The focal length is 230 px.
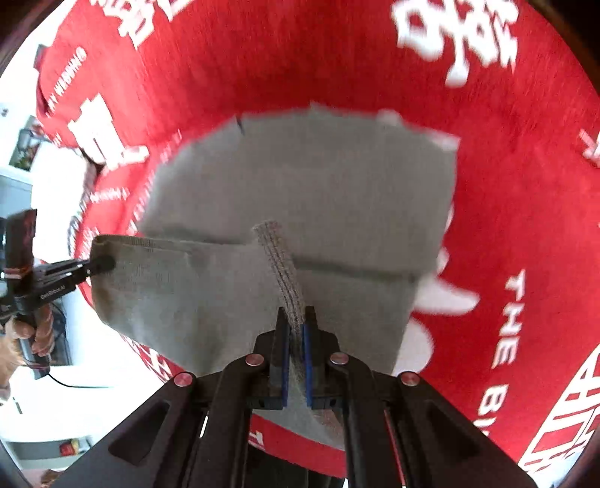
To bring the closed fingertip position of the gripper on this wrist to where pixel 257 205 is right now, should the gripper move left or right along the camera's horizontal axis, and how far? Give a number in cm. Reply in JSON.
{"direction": "left", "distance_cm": 4.6}

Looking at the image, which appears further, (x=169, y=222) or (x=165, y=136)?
(x=165, y=136)

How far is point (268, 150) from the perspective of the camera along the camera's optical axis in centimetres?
29.3

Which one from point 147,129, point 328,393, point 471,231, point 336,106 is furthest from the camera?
point 147,129

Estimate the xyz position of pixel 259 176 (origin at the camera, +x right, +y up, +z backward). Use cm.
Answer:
(-4.5, 10.1, -27.9)

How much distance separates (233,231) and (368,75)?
271 mm

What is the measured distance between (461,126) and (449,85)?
63 mm

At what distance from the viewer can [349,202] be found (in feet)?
0.75

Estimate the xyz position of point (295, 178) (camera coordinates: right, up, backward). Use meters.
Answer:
(0.000, 0.091, -0.260)

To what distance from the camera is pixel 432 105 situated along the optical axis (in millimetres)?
228

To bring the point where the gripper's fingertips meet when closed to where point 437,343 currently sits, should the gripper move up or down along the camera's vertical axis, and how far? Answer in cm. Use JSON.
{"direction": "down", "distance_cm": 5.0}

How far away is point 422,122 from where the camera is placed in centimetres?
24.3

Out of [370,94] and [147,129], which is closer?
[370,94]

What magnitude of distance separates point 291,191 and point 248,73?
0.21 m

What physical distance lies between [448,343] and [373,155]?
0.22m

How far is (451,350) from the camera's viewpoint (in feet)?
0.60

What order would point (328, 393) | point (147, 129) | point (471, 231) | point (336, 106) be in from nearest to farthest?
point (328, 393) < point (471, 231) < point (336, 106) < point (147, 129)

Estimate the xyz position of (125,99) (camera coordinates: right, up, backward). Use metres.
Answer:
(-0.389, 0.360, -0.327)

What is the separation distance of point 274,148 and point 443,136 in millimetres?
232

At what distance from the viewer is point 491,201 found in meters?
0.20

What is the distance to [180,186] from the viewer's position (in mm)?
337

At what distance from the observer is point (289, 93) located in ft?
0.96

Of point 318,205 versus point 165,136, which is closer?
point 318,205

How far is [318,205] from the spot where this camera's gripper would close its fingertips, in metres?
0.14

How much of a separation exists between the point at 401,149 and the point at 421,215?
0.09 metres

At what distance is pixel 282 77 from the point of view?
26.3 centimetres

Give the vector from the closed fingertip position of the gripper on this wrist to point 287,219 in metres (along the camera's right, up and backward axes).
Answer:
(-0.009, 0.076, -0.115)
